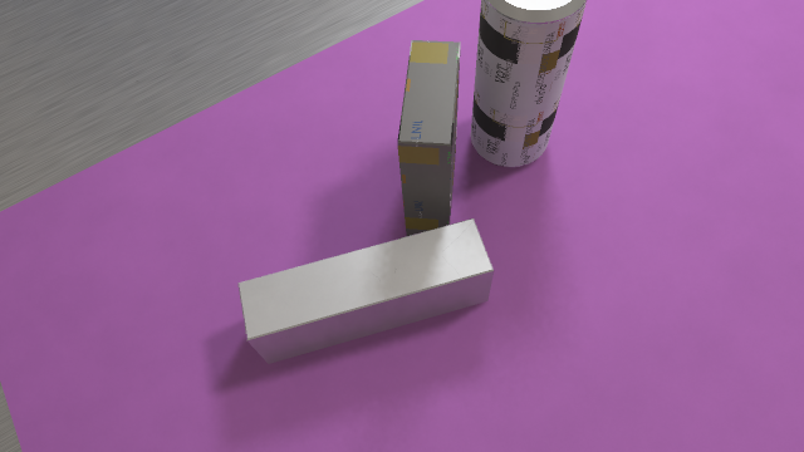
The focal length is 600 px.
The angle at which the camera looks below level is 62 deg.
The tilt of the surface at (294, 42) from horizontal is 0 deg.
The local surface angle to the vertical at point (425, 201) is 0 deg.
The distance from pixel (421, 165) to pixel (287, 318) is 10.6 centimetres.
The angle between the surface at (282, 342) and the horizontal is 90 deg.
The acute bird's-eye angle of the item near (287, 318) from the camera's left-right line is 16 deg.
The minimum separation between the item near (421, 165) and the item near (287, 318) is 1.0 centimetres.
